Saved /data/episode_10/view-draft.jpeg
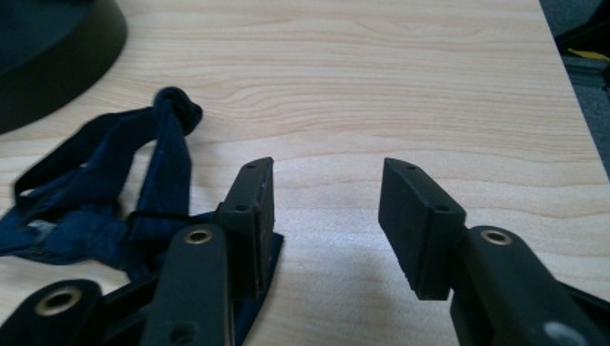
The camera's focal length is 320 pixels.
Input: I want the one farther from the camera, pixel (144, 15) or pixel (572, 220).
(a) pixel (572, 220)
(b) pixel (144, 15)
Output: (b) pixel (144, 15)
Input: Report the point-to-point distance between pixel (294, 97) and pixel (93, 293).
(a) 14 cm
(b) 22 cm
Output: (a) 14 cm
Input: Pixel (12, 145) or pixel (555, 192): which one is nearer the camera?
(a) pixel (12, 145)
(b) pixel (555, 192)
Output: (b) pixel (555, 192)
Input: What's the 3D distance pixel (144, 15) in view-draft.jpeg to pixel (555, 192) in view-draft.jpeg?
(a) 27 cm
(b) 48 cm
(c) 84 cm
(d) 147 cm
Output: (a) 27 cm
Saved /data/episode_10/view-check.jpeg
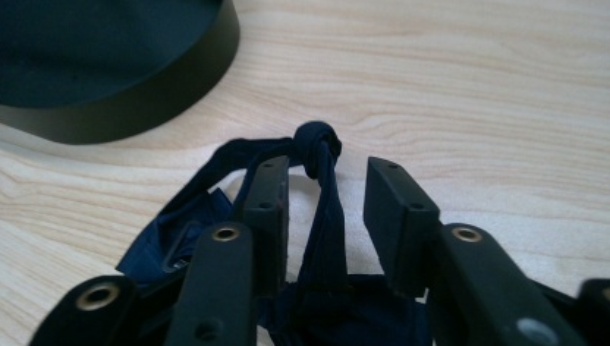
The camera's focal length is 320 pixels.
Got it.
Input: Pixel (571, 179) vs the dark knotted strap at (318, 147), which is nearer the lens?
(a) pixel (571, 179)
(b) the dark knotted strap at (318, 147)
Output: (b) the dark knotted strap at (318, 147)
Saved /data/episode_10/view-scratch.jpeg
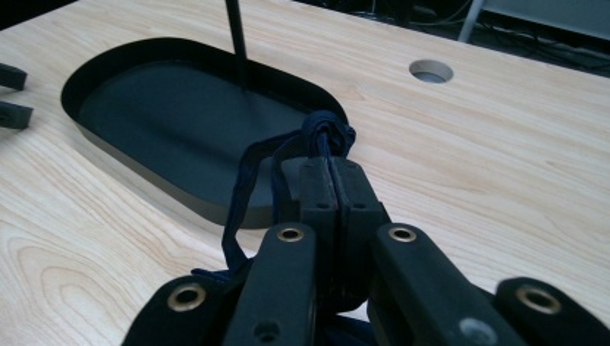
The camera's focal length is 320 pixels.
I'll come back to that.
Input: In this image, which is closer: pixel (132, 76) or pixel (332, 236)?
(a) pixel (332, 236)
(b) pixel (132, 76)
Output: (a) pixel (332, 236)
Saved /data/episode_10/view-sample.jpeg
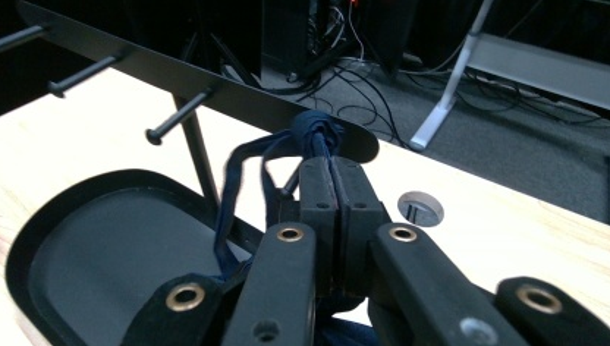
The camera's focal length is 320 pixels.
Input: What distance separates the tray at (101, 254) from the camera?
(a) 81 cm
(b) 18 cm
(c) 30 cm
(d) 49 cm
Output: (c) 30 cm
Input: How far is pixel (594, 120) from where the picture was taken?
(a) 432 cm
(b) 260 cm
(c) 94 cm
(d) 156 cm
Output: (d) 156 cm
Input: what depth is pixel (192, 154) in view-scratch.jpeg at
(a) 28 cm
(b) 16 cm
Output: (a) 28 cm
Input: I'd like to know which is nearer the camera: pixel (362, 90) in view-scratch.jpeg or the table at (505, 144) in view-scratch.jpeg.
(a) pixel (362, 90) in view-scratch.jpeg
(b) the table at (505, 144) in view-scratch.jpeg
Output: (b) the table at (505, 144) in view-scratch.jpeg
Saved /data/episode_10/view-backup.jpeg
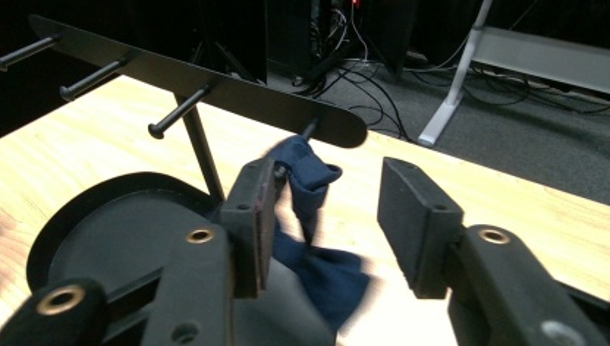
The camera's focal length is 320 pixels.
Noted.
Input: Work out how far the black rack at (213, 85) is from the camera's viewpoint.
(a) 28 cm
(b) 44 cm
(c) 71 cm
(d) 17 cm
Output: (d) 17 cm
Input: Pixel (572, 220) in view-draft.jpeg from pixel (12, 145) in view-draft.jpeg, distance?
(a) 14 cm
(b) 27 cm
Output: (b) 27 cm
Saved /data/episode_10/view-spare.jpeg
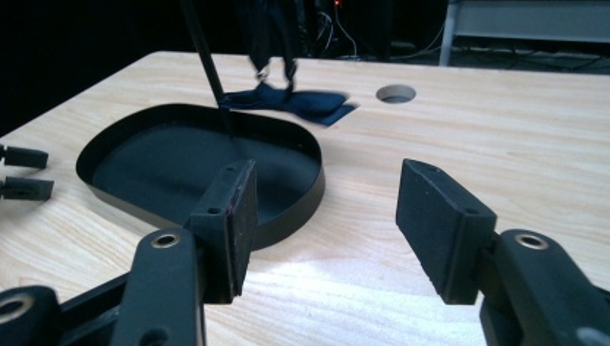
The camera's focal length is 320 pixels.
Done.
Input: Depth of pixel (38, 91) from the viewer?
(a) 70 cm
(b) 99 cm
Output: (b) 99 cm
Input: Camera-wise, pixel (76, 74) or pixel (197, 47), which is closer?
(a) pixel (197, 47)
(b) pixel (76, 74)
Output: (a) pixel (197, 47)
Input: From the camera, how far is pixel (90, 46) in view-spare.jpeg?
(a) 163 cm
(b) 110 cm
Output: (b) 110 cm
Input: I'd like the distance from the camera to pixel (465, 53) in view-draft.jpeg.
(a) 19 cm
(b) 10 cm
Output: (a) 19 cm
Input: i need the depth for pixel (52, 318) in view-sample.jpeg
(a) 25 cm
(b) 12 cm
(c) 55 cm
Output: (a) 25 cm
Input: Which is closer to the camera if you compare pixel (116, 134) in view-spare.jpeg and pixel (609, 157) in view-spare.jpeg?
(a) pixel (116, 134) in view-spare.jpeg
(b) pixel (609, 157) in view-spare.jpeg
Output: (b) pixel (609, 157) in view-spare.jpeg
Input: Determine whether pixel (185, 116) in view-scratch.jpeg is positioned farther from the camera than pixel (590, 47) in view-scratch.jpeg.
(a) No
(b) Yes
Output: (a) No
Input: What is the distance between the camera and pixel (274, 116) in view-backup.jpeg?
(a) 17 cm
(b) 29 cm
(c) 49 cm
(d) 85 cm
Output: (a) 17 cm
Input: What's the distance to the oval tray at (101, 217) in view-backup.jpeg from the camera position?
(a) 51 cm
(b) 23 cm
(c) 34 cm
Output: (c) 34 cm
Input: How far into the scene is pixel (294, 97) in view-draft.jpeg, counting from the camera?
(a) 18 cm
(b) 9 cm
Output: (a) 18 cm
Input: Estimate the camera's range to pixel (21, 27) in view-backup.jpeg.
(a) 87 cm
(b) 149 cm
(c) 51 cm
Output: (a) 87 cm
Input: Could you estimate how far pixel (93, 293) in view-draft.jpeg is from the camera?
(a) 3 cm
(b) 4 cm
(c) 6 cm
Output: (c) 6 cm
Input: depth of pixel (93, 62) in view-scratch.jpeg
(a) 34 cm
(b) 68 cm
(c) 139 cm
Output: (a) 34 cm
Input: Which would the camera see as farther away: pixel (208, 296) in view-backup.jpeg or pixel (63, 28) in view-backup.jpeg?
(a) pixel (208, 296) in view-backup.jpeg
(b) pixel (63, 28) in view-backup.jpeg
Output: (b) pixel (63, 28) in view-backup.jpeg
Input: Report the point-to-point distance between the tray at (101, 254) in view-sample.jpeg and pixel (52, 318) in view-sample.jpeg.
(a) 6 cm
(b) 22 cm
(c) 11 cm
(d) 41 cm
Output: (a) 6 cm
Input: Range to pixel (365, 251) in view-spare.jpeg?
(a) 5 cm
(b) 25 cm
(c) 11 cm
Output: (b) 25 cm
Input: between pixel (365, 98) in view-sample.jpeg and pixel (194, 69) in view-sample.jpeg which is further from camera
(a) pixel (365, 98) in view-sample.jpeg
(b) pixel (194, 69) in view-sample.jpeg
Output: (a) pixel (365, 98) in view-sample.jpeg
